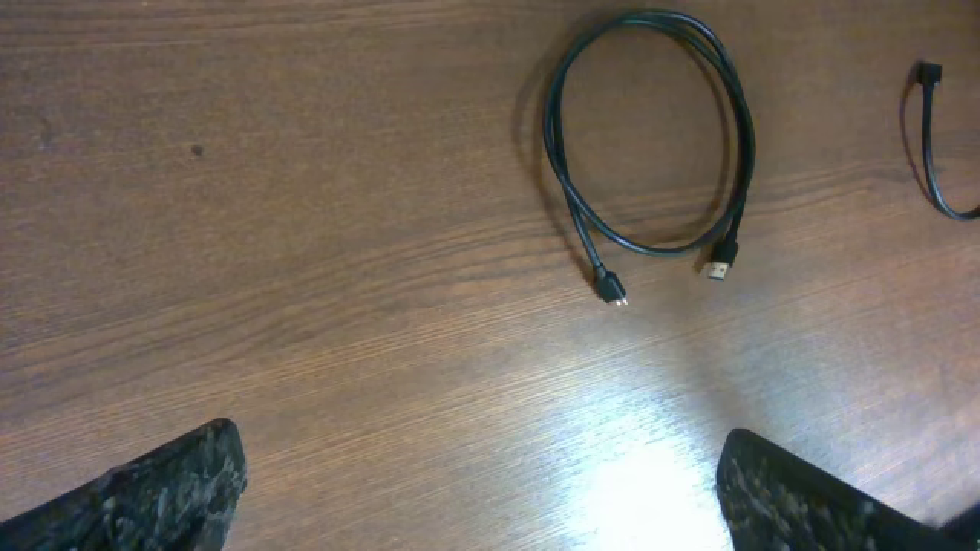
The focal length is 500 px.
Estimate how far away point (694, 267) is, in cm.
36.5
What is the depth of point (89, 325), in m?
0.246
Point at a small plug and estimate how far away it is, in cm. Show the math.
Pixel: (610, 290)
Edge pixels: (596, 268), (620, 305)
Apparent size = √((620 - 596)² + (305 - 268)²) = 44 px
Real size ≈ 3.1 cm
Depth = focal length · real size / apparent size = 500 · 3.1 / 44 = 35.2 cm
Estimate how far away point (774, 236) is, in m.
0.391
